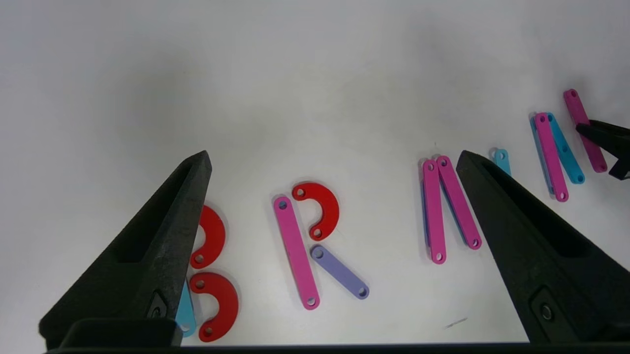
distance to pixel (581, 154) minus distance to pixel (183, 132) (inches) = 5
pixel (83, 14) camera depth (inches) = 13
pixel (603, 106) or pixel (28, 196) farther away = pixel (603, 106)
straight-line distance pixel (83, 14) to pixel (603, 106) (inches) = 28
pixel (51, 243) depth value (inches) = 12
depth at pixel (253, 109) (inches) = 14
